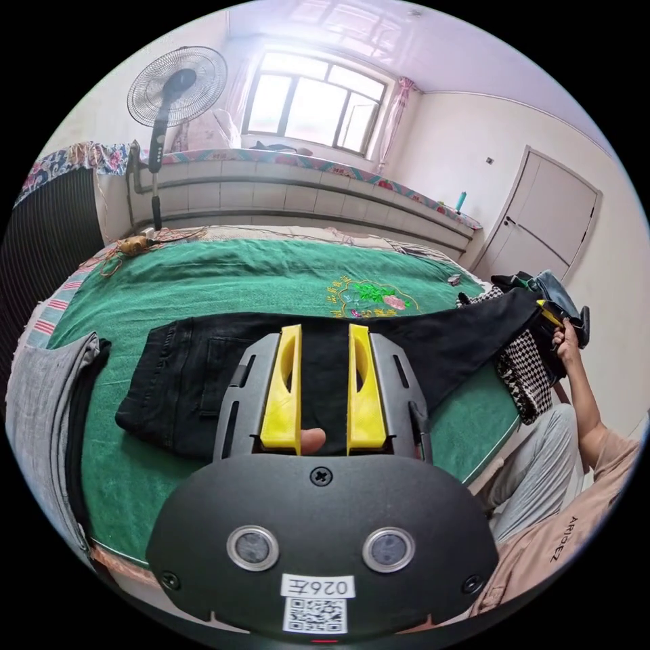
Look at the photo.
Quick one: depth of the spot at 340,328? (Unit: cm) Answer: 36.7 centimetres
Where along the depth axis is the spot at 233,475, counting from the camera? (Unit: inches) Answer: 1.7 inches
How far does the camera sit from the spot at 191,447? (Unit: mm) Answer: 164 millimetres
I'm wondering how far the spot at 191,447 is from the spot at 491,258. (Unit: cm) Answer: 290.1 centimetres
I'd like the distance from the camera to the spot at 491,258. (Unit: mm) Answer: 1760 millimetres
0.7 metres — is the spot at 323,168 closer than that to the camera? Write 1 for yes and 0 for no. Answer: 0
